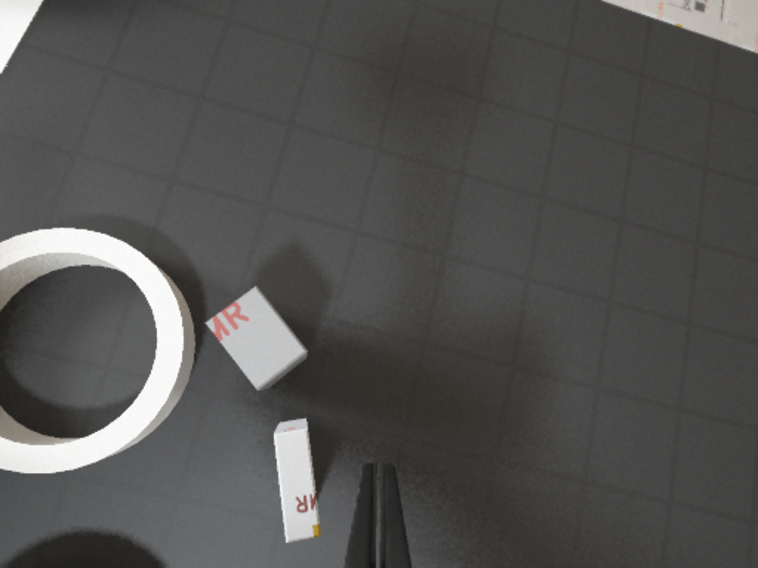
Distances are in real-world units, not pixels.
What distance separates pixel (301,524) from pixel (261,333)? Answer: 6.7 centimetres
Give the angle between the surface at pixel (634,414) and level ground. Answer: 0°
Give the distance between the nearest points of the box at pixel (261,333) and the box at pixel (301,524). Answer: 1.6 centimetres
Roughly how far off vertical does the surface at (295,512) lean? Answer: 90°
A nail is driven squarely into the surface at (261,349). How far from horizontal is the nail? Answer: 90°
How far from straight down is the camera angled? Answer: 14°
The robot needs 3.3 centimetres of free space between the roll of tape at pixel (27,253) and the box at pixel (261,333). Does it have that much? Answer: No
